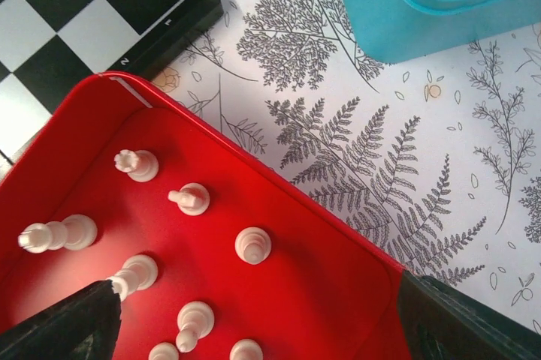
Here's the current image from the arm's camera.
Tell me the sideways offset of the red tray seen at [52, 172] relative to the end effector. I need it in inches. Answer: From here, 4.0in left.
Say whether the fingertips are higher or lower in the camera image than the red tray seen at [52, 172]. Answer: The fingertips are lower in the camera image.
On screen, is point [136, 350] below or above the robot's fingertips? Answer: Point [136, 350] appears below the robot's fingertips in the picture.
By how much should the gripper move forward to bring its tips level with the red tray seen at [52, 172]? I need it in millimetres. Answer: 65mm ahead.
